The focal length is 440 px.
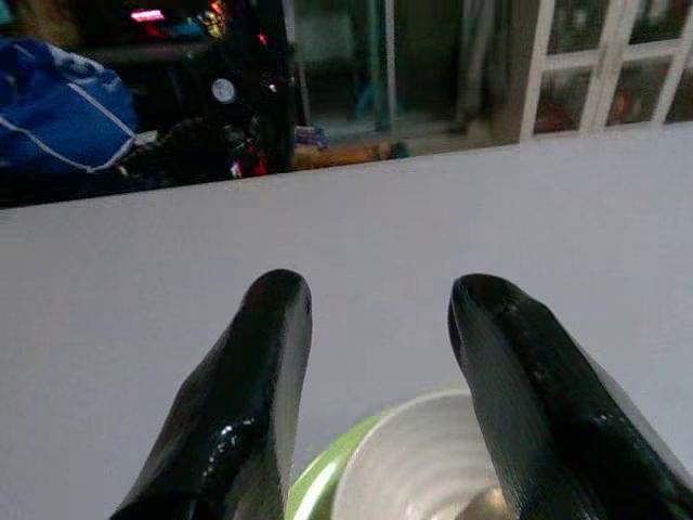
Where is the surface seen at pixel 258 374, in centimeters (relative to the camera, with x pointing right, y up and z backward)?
(-1.3, -1.7, -6.3)

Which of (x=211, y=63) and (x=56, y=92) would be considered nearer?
(x=56, y=92)

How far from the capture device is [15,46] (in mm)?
752

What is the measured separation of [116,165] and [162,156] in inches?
4.92

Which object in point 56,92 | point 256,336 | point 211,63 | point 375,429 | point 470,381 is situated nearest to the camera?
point 256,336

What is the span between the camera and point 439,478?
244mm

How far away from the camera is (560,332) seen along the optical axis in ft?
0.231

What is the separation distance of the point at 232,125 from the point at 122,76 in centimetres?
23.5

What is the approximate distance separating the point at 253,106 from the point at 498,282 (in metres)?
0.945

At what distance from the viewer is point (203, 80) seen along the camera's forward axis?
0.895 m

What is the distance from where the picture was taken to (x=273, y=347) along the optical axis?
6.9 centimetres

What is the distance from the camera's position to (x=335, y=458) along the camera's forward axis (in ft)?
0.941

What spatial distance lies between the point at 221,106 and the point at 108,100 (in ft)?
0.693

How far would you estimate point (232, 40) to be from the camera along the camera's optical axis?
3.315 ft

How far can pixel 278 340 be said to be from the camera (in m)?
0.071

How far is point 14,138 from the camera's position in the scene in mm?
704

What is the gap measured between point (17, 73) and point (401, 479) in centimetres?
87.6

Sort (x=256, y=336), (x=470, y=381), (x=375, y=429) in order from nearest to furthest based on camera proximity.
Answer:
1. (x=256, y=336)
2. (x=470, y=381)
3. (x=375, y=429)

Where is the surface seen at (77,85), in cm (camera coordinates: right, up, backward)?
(-49.2, 30.9, -79.1)

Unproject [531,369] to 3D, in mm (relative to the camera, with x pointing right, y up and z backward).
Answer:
(27, -17, -65)

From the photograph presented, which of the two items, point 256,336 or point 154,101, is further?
point 154,101

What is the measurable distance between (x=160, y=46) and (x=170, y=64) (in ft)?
0.463
